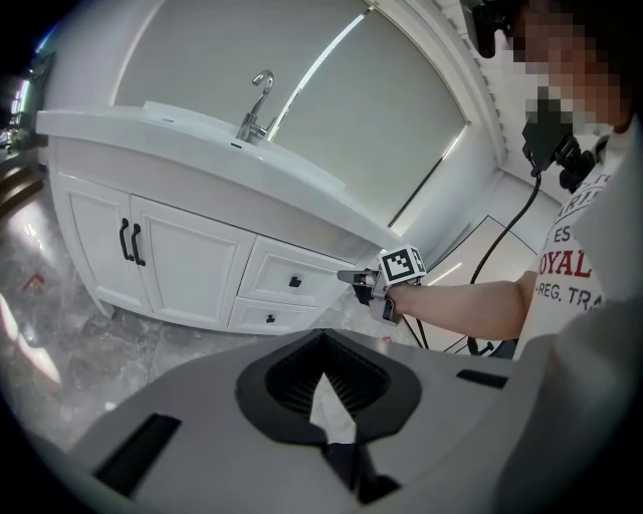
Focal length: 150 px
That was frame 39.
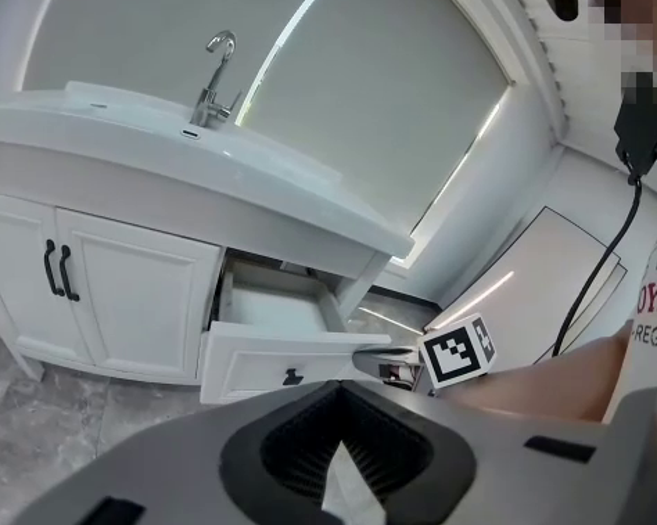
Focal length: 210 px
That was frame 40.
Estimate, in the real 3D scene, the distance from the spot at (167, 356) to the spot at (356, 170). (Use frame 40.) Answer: 166.6 centimeters
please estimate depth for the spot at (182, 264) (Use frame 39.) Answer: 30.4 centimeters
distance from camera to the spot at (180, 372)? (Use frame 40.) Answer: 48.5 centimeters
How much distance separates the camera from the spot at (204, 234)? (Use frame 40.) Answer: 31.5 centimeters
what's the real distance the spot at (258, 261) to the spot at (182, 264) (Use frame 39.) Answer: 20.4 centimeters
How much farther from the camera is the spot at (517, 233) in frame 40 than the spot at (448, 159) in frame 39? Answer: 53.2 centimeters
